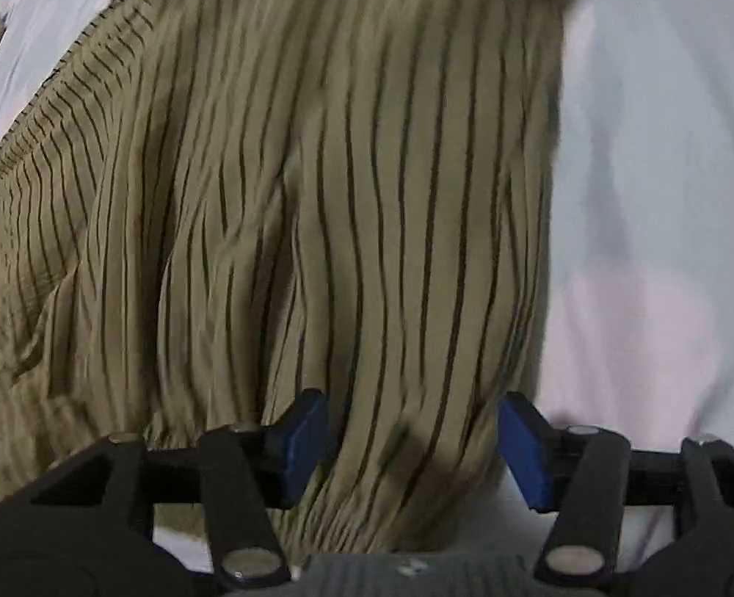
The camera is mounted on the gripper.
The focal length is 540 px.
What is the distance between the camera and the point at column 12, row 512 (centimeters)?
Roughly 6.1 cm.
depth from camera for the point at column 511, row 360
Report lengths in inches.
Roughly 7.4 in.
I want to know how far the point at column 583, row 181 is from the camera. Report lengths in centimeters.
Roughly 19.7 cm.
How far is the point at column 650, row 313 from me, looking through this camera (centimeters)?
Roughly 17.6 cm.
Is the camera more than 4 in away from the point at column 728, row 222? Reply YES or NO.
YES.
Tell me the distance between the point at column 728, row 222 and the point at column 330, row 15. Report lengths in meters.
Roughly 0.200 m.
